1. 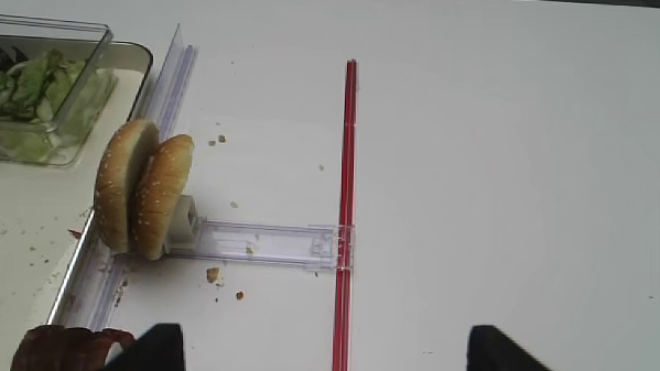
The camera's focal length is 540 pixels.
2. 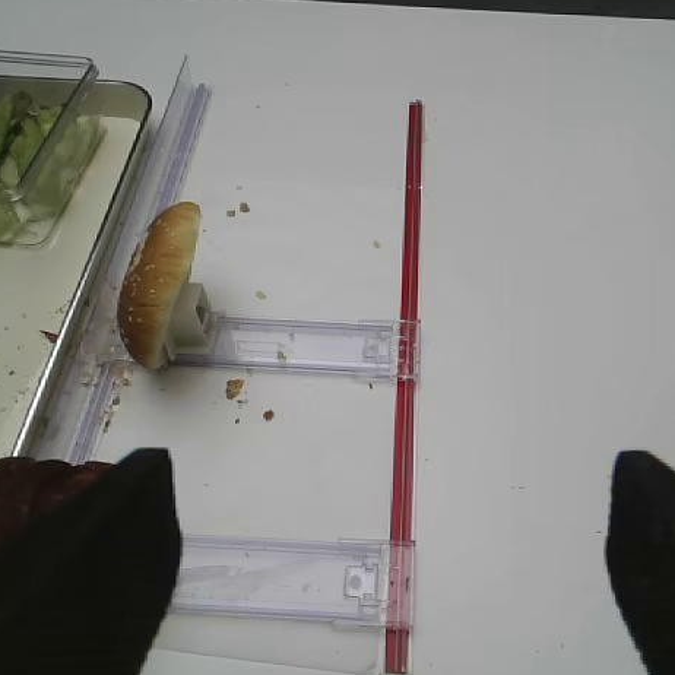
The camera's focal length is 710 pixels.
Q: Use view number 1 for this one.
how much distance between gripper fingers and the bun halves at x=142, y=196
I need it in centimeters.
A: 25.2 centimetres
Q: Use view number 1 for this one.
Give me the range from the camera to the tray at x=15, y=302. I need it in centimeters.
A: 37.0 centimetres
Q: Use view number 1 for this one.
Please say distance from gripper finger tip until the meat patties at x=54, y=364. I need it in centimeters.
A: 22.0 centimetres
